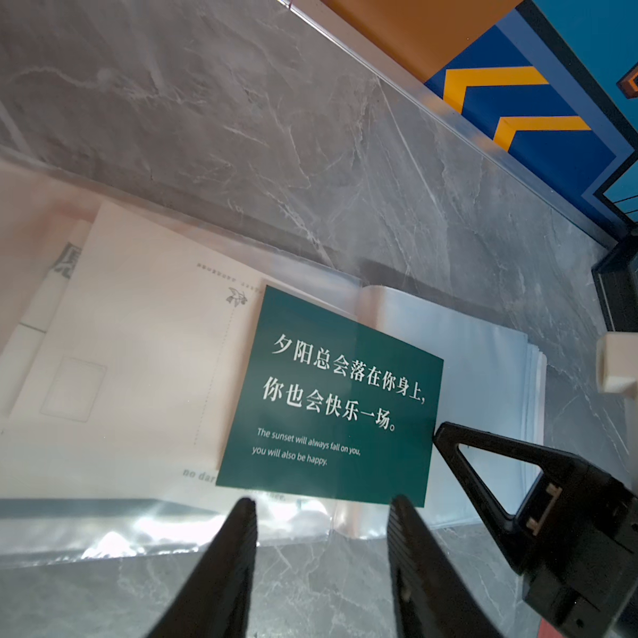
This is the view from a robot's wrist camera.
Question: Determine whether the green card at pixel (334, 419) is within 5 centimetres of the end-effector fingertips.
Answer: no

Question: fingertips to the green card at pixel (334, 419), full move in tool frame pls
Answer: right by 0.5 centimetres; down by 5.4 centimetres; forward by 9.3 centimetres

